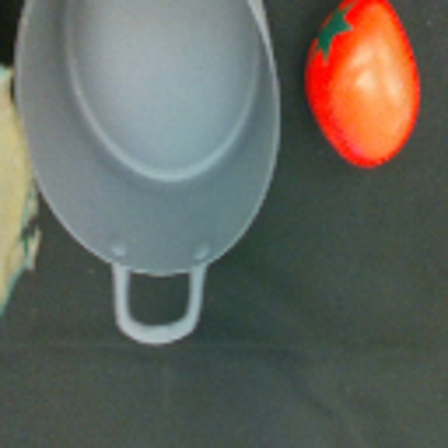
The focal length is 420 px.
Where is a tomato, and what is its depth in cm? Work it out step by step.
Position in the image: (362, 78)
Opposite edges: (306, 84), (418, 84)
Span in pixels = 418 - 306 = 112 px
Actual span: about 5.4 cm
Depth = focal length * actual span / span in pixels = 420 * 5.4 / 112 = 20.2 cm
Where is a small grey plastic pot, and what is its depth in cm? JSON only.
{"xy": [152, 127], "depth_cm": 26.1}
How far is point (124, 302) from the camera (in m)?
0.224
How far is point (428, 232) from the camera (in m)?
0.297
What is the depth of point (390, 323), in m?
0.328
